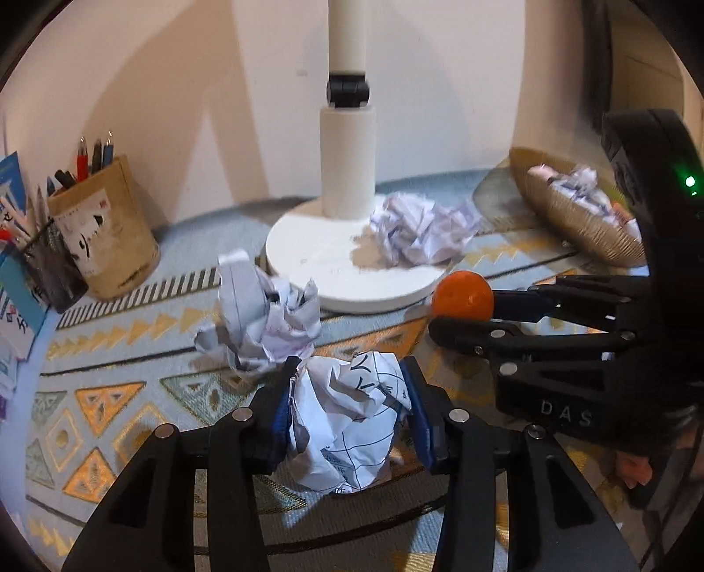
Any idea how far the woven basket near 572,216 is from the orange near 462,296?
18.9 cm.
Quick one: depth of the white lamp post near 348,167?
20.0 cm.
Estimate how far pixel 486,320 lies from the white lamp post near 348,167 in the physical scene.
15.2 cm.
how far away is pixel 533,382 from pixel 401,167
28.0 cm.
